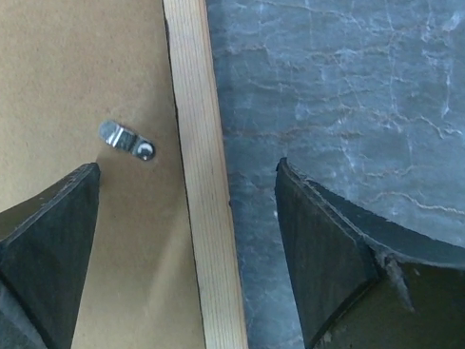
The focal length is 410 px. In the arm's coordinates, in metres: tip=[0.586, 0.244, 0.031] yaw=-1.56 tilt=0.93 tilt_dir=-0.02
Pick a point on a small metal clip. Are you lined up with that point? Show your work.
Small metal clip: pixel (121, 138)
Going straight down, the gripper lands at: (186, 171)
Gap right in the image: about -0.025 m
Gap up in the image: about 0.012 m
Image right, in the arm's axes = (cos(yaw), sin(yaw)) = (cos(-1.56), sin(-1.56)) = (0.011, -1.000)
Image up, in the arm's axes = (-sin(yaw), cos(yaw)) = (1.000, 0.011)
Move = gap right * image right + gap up * image up = -0.025 * (0.011, -1.000) + 0.012 * (1.000, 0.011) = (0.012, 0.025) m
New position = tip + move = (0.586, 0.244) + (0.012, 0.025) = (0.598, 0.269) m
Distance to move = sqrt(0.012^2 + 0.025^2) = 0.028 m
Lined up (within 0.02 m)? 0.028 >= 0.02, so no
